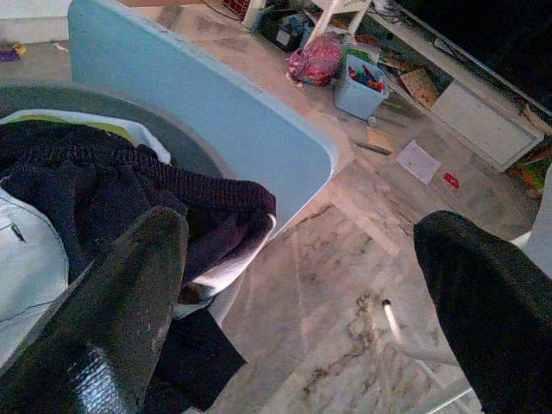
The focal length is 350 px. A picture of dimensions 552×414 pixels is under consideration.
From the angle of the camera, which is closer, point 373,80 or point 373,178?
point 373,178

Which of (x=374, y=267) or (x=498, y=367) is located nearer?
(x=498, y=367)

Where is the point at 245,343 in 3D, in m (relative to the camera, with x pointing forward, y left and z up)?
(0.887, 0.078, -0.357)

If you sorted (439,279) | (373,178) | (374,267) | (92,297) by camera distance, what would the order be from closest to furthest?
(92,297), (439,279), (374,267), (373,178)

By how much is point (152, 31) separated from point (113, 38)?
58 mm

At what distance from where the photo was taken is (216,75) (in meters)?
0.40

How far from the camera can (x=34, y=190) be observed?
192 mm

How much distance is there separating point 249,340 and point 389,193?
916 millimetres

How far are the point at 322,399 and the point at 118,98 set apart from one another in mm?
830

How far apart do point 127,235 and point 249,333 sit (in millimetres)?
890

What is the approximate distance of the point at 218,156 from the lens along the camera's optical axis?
0.39m

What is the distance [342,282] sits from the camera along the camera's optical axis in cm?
112.1

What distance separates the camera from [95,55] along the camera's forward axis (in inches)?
17.46

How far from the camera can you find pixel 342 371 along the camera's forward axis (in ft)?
3.08

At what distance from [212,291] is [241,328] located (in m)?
0.69

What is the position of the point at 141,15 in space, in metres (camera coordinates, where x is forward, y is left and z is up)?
(0.414, 0.159, 0.222)

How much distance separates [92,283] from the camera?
0.07m

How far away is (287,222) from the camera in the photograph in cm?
46.3

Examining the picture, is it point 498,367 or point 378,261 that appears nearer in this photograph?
point 498,367

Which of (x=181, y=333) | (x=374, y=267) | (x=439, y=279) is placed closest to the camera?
(x=439, y=279)

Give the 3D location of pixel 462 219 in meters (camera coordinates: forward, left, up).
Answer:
(0.089, -0.048, -0.004)

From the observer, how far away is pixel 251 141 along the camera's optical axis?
1.383 ft

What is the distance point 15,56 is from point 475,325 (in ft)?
5.12
